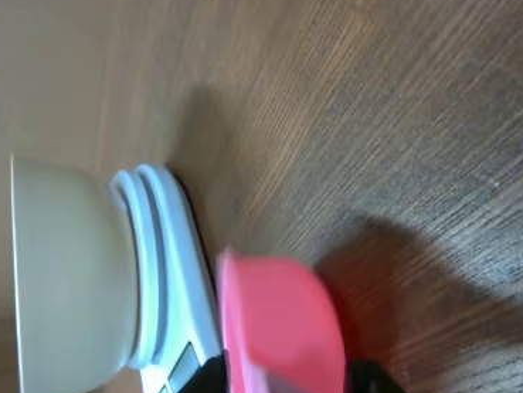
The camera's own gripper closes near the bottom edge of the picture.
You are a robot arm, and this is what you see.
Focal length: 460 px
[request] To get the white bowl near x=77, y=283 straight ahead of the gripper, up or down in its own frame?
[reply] Down
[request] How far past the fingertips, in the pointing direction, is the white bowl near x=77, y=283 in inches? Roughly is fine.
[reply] About 5in
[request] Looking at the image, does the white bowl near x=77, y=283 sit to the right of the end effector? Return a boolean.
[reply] False
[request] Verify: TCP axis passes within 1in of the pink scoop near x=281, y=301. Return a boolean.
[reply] True
